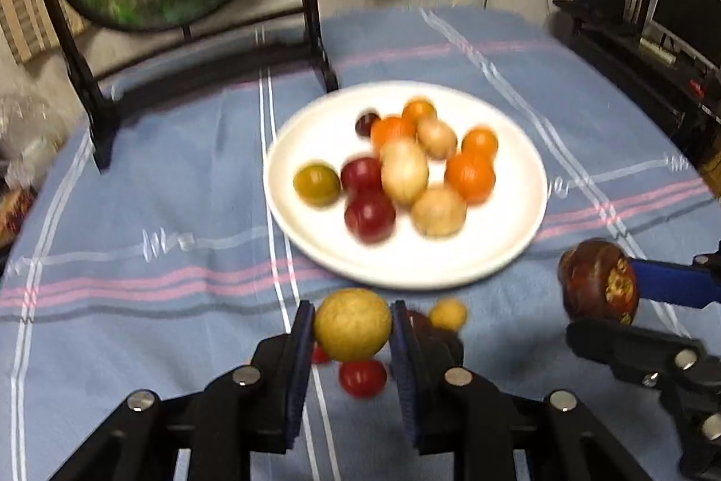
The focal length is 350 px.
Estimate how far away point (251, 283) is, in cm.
27.1
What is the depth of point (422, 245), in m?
0.278
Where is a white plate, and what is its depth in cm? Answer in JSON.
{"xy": [500, 227], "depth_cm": 28.0}
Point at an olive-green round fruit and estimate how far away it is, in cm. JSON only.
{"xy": [351, 318], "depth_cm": 10.7}
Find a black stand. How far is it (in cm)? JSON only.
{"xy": [107, 114], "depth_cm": 41.5}
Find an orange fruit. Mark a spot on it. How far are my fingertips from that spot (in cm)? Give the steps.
Where the fingertips would meet: at (349, 311), depth: about 13.1 cm
Orange fruit: at (469, 173), depth: about 27.8 cm
Ahead = object depth - fingertip depth = 27.8 - 13.1 = 14.7 cm
Right of the fingertips: about 9.9 cm
Down from the fingertips: about -7.3 cm
Total distance = sqrt(ahead^2 + right^2 + down^2) = sqrt(14.7^2 + 9.9^2 + (-7.3)^2) = 19.2 cm
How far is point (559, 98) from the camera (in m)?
0.389
